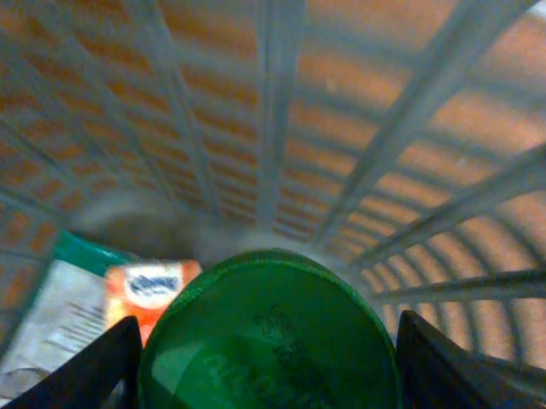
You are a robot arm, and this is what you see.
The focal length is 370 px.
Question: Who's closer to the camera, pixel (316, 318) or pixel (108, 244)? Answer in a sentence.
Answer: Comparing how far pixel (316, 318) and pixel (108, 244) are from the camera, the nearer is pixel (316, 318).

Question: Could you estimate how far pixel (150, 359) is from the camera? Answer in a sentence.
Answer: The depth of pixel (150, 359) is 75 millimetres.

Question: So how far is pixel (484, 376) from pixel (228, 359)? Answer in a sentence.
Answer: A straight line from pixel (484, 376) to pixel (228, 359) would be 47 millimetres long.

